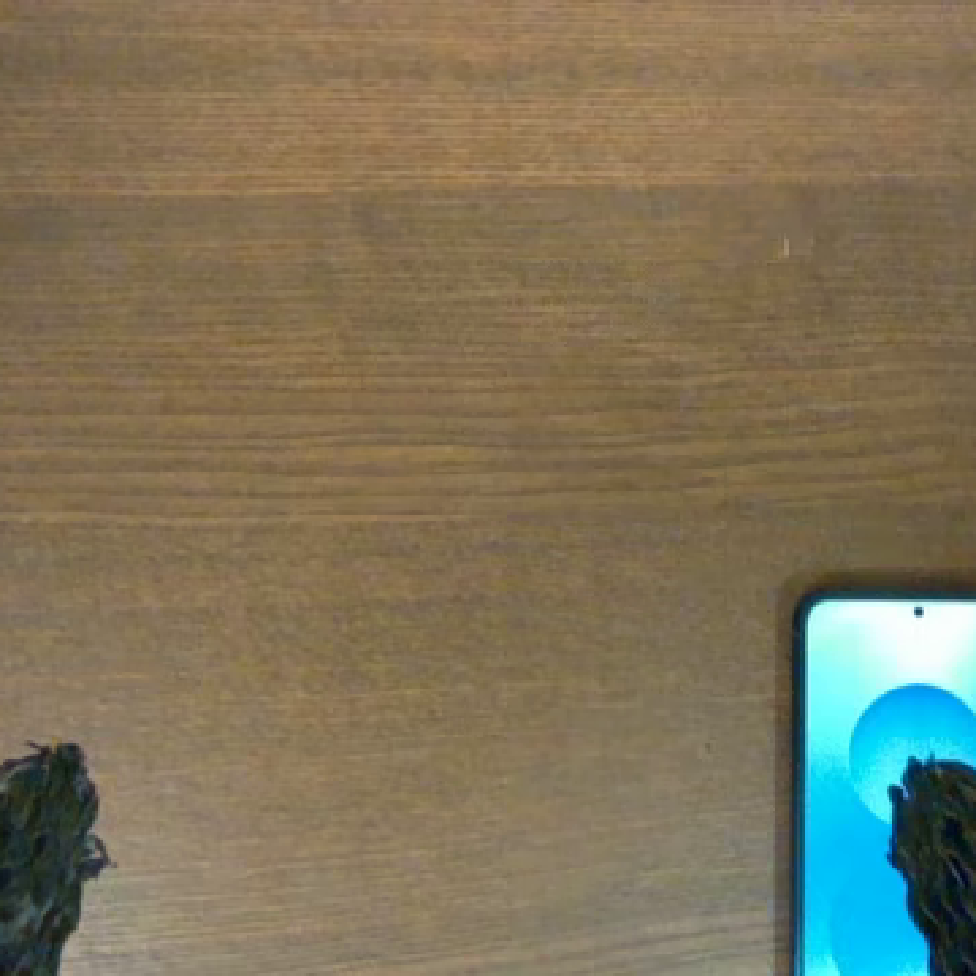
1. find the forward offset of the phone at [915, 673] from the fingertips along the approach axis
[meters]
0.153
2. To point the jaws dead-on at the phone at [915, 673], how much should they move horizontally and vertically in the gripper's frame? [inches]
right 5.1, then down 4.0
